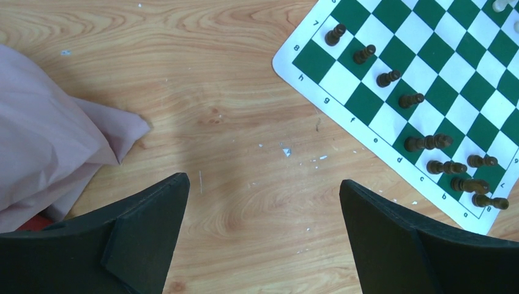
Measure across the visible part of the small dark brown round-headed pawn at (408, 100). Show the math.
Real size ≈ 2.8 cm
Edges: (398, 102), (424, 99)
Size in pixels = √((424 − 398)² + (102 − 99)²) = 26 px
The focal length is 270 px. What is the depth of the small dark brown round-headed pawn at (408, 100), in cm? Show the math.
Depth = focal length × real size / size in pixels = 270 × 2.8 / 26 = 29.1 cm
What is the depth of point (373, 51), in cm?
27.9
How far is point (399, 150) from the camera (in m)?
0.308
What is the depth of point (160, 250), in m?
0.112
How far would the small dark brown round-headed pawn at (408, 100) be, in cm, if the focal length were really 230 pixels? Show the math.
Depth = focal length × real size / size in pixels = 230 × 2.8 / 26 = 24.8 cm
